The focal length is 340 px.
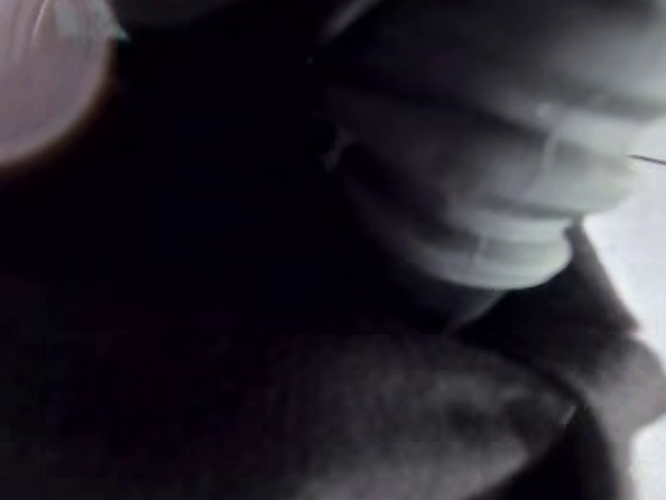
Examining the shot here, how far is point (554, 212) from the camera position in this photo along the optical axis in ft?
0.206

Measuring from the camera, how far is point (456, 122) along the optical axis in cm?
6.4

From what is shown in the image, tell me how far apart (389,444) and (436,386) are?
0.013 m

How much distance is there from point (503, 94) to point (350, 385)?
6.1 centimetres

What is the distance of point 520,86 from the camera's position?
0.079 metres

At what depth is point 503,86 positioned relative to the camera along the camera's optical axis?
0.207ft

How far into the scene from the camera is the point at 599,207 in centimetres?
6.5

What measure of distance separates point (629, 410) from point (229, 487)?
0.073 m

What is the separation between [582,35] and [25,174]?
0.124 m

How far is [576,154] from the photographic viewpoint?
6.0 centimetres

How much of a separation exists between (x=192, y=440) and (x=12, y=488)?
0.083 ft

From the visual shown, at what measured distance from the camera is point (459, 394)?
0.062 meters

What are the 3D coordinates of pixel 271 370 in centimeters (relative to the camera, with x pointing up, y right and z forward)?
(-2.2, -1.1, 6.1)

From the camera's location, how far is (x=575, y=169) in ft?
0.199

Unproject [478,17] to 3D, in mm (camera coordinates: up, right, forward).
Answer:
(39, 24, 56)

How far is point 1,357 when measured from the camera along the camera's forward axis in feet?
0.205

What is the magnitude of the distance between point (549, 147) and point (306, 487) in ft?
0.237

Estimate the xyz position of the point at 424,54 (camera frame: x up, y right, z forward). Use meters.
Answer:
(0.036, 0.017, 0.063)
